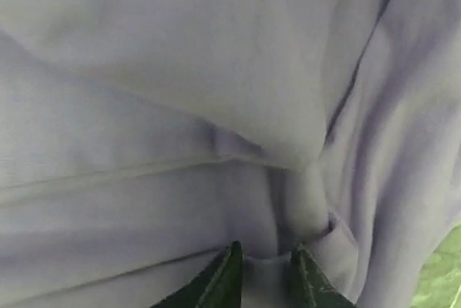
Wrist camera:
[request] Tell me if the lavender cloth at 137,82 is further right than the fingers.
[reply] no
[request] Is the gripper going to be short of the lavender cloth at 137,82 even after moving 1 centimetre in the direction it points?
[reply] yes
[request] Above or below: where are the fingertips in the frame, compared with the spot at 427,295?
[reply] above
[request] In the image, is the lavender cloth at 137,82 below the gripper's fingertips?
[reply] no
